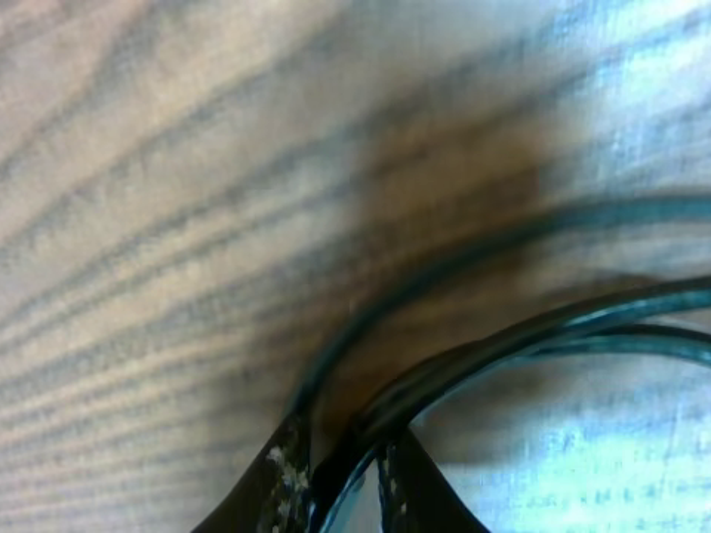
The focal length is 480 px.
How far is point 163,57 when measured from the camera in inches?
3.44

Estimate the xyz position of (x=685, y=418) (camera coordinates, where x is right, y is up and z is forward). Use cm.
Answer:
(5.6, -2.6, 8.2)

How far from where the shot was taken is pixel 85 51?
9.1 cm

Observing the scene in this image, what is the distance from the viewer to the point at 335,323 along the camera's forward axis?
93 mm

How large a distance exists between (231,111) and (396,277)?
42mm

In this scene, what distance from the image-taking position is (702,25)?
68 mm

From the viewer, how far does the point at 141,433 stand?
0.367ft

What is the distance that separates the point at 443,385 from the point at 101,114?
0.084 m

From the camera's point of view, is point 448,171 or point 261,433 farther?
point 261,433

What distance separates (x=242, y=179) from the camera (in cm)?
9.0

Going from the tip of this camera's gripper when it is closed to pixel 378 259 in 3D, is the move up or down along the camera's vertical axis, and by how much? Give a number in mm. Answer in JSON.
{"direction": "up", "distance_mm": 35}

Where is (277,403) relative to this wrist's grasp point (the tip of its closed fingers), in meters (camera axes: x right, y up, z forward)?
(-0.014, 0.005, 0.005)

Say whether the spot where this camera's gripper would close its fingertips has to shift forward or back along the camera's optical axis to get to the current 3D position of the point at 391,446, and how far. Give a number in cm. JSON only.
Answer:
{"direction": "back", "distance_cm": 1.7}

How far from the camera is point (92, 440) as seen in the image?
0.116 m

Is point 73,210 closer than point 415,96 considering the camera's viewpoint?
No

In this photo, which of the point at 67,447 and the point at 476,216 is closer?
the point at 476,216

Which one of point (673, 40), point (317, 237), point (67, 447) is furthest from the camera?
point (67, 447)

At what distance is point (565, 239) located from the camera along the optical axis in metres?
0.079

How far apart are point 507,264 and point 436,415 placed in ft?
0.107

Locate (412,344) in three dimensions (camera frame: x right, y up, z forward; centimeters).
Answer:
(1.1, -1.5, 9.0)

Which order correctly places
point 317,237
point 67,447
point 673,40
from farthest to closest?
point 67,447, point 317,237, point 673,40

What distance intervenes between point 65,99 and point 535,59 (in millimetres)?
88

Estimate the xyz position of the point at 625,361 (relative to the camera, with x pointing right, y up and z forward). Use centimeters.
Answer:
(4.6, -1.6, 8.2)

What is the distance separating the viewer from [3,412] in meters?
0.121

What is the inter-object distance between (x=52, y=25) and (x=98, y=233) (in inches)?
1.59

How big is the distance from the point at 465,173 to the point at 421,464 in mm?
46

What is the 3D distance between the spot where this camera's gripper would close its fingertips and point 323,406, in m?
0.008
